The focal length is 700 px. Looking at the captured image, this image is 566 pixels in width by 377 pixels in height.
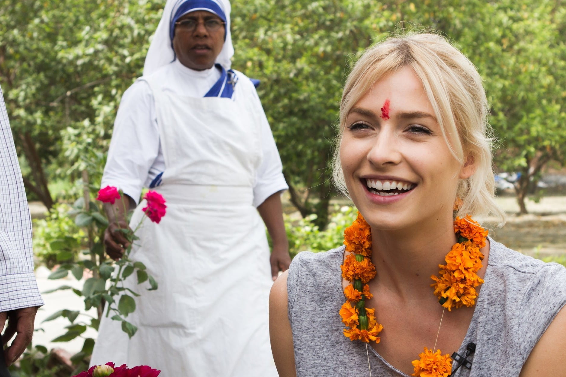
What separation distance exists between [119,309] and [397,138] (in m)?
1.99

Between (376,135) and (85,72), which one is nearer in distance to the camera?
(376,135)

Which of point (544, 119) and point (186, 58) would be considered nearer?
point (186, 58)

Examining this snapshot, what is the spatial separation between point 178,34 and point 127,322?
1463 millimetres

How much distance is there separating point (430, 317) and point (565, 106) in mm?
13297

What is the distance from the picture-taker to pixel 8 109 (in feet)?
34.9

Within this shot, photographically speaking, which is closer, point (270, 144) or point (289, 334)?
point (289, 334)

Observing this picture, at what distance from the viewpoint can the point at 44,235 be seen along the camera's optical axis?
916 cm

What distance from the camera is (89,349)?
416 cm

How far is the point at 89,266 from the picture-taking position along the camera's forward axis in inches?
149

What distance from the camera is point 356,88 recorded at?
1.81m

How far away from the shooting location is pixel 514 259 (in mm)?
1802

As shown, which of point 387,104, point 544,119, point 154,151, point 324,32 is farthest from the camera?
point 544,119

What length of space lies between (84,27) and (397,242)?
8.09 metres

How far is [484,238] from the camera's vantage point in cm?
185

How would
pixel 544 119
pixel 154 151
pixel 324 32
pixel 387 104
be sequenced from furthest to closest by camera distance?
1. pixel 544 119
2. pixel 324 32
3. pixel 154 151
4. pixel 387 104

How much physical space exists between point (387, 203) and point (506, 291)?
36 cm

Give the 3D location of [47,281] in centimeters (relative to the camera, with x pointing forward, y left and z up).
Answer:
(827, 277, -110)

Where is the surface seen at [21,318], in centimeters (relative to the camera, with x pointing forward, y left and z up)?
(189, 70, -35)

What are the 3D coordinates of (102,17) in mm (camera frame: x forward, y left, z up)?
(8889, 2278, 2169)

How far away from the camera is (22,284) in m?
1.86

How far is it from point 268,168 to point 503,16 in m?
8.11

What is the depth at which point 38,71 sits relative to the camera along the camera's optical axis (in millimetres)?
10203
